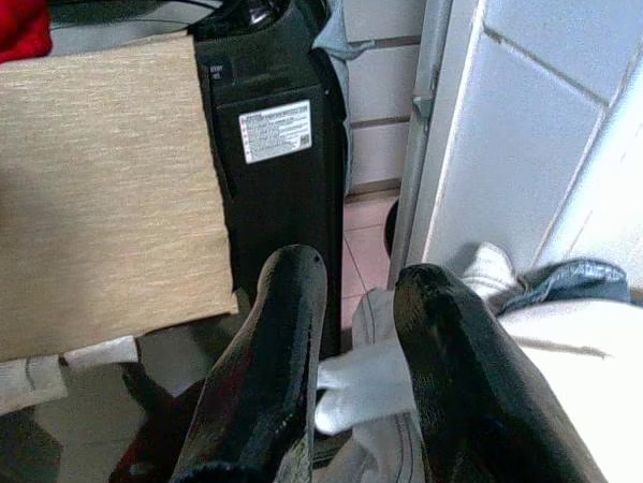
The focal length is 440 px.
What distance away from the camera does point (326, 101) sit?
381 millimetres

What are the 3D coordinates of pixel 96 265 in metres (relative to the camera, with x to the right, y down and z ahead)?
(-0.206, 0.022, 0.392)

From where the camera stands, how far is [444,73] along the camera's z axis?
313 mm

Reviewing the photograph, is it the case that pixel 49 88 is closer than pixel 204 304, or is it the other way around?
pixel 49 88

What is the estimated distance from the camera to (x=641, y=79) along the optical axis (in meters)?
0.184

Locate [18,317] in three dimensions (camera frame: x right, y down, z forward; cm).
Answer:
(-28.5, 7.1, 40.5)

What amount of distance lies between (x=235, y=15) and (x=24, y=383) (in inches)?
16.60

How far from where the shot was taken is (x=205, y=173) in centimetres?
37.0

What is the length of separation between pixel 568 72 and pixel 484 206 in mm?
120

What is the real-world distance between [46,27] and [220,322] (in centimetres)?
32.9

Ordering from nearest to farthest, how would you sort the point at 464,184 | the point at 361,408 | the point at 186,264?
the point at 361,408 → the point at 464,184 → the point at 186,264

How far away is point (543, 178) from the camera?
0.828 feet

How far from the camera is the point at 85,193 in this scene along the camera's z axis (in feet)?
1.142

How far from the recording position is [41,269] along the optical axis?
1.246 ft

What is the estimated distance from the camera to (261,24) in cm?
34.6

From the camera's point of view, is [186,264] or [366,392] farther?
[186,264]

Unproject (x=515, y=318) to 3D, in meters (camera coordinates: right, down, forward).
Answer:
(0.102, 0.040, 0.225)

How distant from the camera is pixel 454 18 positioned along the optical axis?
287mm

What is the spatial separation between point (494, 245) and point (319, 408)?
0.178 meters

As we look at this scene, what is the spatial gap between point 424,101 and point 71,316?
383 mm

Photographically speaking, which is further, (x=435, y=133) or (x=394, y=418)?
(x=435, y=133)

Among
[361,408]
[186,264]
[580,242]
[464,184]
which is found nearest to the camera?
[361,408]

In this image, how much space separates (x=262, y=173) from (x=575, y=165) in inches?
10.02
